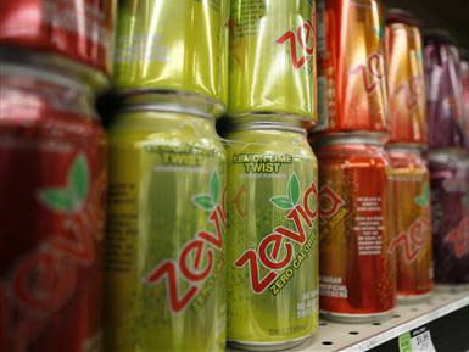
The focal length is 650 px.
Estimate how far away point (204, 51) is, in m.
0.367
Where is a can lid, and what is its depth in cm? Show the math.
Location: (166, 102)
Edge pixels: (116, 98), (211, 106)
Apparent size = √((211 - 116)² + (106 - 98)²) = 95 px
True size ≈ 5.3 cm
Distance = focal length · true size / apparent size = 650 · 5.3 / 95 = 36.3 cm
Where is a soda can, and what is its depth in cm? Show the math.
Location: (356, 229)
Edge pixels: (351, 137), (361, 319)
Apparent size = √((361 - 351)² + (319 - 137)²) = 182 px
True size ≈ 12.8 cm
Distance = focal length · true size / apparent size = 650 · 12.8 / 182 = 45.7 cm
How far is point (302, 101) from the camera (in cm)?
41.3
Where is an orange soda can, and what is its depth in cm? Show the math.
Location: (411, 223)
Edge pixels: (406, 147), (416, 300)
Apparent size = √((416 - 406)² + (300 - 147)²) = 153 px
True size ≈ 12.1 cm
Distance = focal length · true size / apparent size = 650 · 12.1 / 153 = 51.4 cm
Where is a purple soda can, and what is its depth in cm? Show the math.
Location: (451, 219)
Edge pixels: (446, 152), (456, 285)
Apparent size = √((456 - 446)² + (285 - 152)²) = 133 px
True size ≈ 11.5 cm
Distance = focal length · true size / apparent size = 650 · 11.5 / 133 = 56.2 cm
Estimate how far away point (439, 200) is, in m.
0.560
